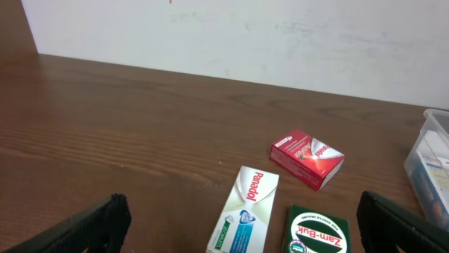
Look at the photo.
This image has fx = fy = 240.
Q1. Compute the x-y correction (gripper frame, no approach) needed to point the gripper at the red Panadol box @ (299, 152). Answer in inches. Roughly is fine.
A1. Right 3 inches, then down 5 inches

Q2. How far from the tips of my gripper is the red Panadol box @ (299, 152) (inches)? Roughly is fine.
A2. Roughly 11 inches

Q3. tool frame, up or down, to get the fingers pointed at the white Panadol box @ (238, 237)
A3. Down

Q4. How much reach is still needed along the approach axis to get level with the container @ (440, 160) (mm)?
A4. Roughly 178 millimetres

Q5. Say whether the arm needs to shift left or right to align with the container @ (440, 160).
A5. Right

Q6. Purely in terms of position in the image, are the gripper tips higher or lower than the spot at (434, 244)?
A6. Higher

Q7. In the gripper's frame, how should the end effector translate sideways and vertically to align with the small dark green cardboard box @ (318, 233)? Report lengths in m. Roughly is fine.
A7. Right 0.08 metres, then down 0.14 metres

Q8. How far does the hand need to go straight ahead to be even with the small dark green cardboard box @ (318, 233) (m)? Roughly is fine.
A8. Roughly 0.10 metres

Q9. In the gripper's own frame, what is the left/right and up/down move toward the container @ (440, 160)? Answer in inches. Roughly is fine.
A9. Right 10 inches, then down 4 inches

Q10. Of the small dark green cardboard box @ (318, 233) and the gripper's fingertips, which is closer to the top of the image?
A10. The gripper's fingertips

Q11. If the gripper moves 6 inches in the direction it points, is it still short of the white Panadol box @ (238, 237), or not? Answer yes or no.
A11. No

